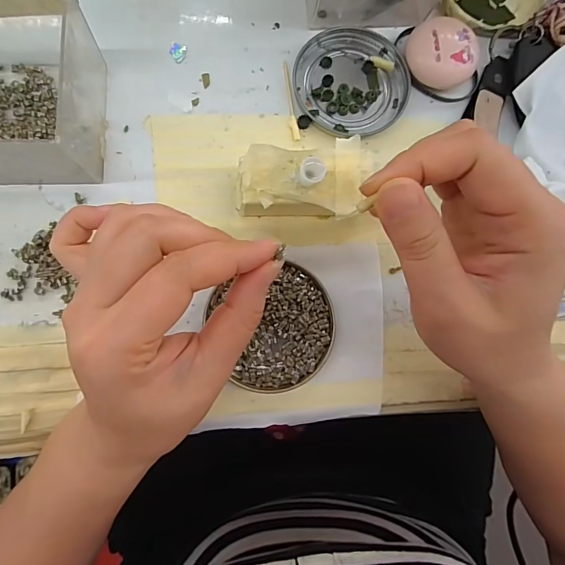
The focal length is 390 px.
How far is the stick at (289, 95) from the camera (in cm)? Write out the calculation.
Edges: (283, 63), (296, 141)
True span ≈ 5.5 cm
Span in pixels = √((296 − 283)² + (141 − 63)²) = 79 px
Depth = focal length × true span ÷ span in pixels = 390 × 5.5 ÷ 79 = 27.2 cm
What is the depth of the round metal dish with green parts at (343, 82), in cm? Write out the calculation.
Edges: (290, 82), (410, 82)
True span ≈ 8.3 cm
Span in pixels = 410 − 290 = 120 px
Depth = focal length × true span ÷ span in pixels = 390 × 8.3 ÷ 120 = 27.0 cm
